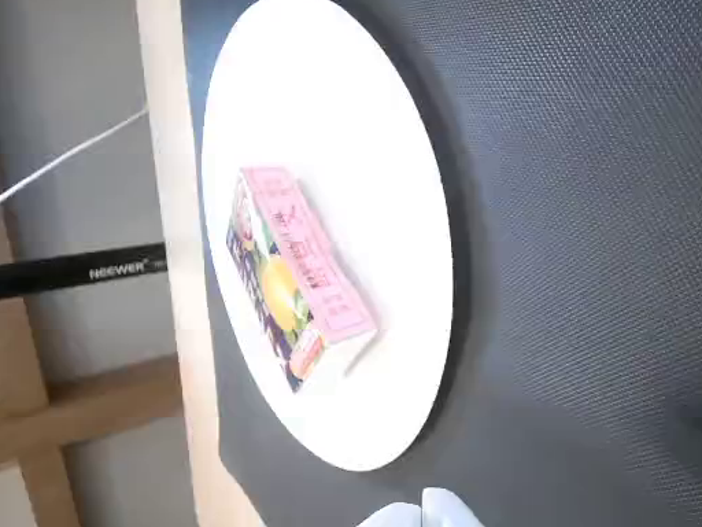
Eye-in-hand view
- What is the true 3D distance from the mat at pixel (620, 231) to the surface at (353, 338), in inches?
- About 4 inches
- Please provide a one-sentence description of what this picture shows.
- The picture shows a small pink box, printed with a yellow fruit, on a round white disc upon a dark textured mat, with a black bar marked NEEWER in the background.
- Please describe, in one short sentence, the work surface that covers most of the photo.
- The work surface is covered by a dark grey, textured mat.
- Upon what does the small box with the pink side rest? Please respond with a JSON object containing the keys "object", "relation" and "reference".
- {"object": "small box with a pink side", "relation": "on", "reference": "round white disc"}
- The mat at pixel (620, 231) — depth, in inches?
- About 4 inches
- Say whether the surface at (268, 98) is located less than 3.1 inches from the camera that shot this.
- No
